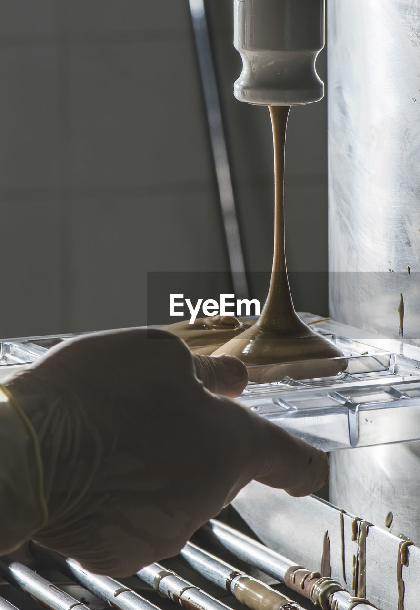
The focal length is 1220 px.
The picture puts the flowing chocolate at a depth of 92.0 centimeters.
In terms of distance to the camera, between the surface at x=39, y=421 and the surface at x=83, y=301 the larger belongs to the surface at x=83, y=301.
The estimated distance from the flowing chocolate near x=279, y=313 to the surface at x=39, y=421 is 33.6 centimeters.
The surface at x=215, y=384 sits 70.5 centimeters from the camera.
